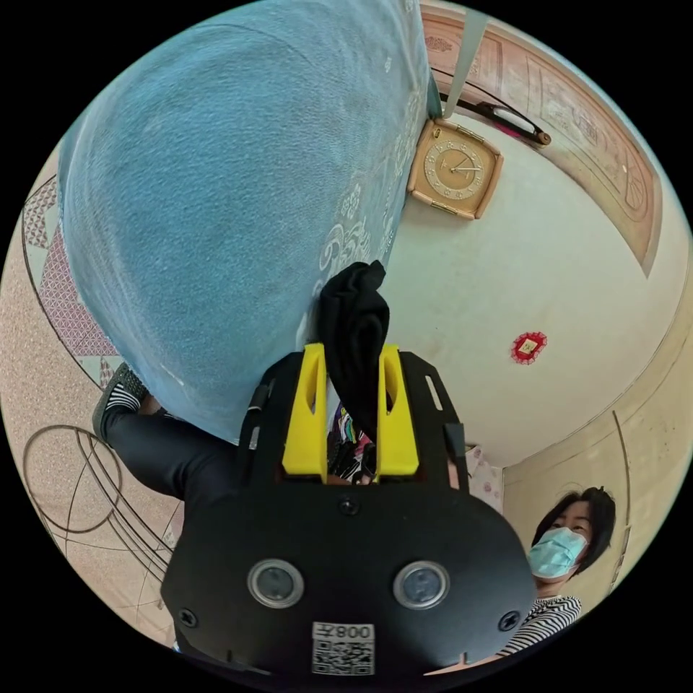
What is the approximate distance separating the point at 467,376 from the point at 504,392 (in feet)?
1.133

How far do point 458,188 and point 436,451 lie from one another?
0.820m

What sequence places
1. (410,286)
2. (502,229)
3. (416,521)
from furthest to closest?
(410,286), (502,229), (416,521)

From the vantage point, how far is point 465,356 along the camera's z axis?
3.603 ft

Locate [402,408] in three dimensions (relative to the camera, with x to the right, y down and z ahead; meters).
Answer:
(0.021, 0.023, 0.081)

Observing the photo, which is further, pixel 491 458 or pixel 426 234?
pixel 491 458

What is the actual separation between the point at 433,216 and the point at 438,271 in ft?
0.833

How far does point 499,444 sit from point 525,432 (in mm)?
316

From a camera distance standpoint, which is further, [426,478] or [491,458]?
[491,458]

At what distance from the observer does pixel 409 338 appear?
3.777ft

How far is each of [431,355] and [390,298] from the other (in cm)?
44.5

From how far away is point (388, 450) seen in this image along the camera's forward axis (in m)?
0.067

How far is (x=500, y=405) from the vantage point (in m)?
1.255

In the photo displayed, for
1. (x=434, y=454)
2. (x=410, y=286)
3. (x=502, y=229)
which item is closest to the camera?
(x=434, y=454)

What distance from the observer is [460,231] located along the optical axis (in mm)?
673

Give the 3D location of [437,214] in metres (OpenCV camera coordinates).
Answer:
(0.345, -0.556, 0.658)

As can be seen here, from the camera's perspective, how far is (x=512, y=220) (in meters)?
0.546

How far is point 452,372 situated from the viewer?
47.73 inches

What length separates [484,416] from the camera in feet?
4.561

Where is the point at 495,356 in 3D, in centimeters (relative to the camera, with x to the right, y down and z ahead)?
(85.6, 1.7, 102.1)

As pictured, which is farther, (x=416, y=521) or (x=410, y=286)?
(x=410, y=286)

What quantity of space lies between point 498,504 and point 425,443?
8.545ft

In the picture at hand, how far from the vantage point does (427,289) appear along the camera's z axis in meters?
0.913
